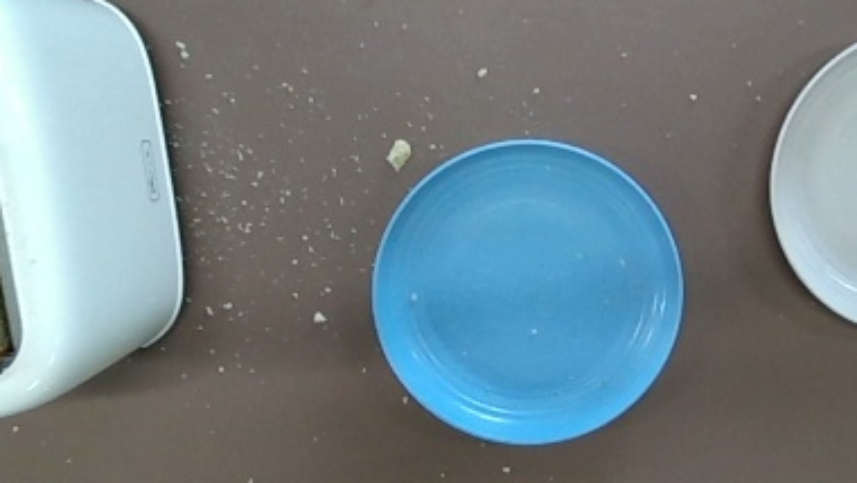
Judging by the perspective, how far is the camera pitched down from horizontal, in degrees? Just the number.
80
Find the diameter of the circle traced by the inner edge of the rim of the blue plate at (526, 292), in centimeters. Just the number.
18.3
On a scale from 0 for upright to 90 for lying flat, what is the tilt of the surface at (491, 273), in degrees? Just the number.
87
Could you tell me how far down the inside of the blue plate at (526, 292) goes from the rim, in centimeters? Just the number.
1.6
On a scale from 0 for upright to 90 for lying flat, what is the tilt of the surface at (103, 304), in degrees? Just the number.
2
